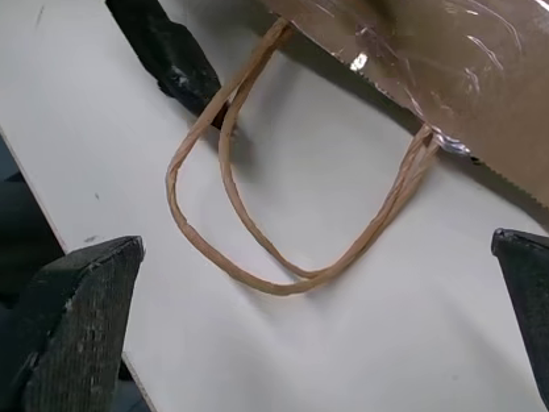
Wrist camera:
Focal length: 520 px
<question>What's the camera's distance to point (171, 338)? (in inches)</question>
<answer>7.0</answer>
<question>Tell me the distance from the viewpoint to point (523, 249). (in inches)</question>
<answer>3.6</answer>
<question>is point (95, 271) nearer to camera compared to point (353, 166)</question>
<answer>yep</answer>
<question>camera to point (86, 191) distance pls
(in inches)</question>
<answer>8.2</answer>
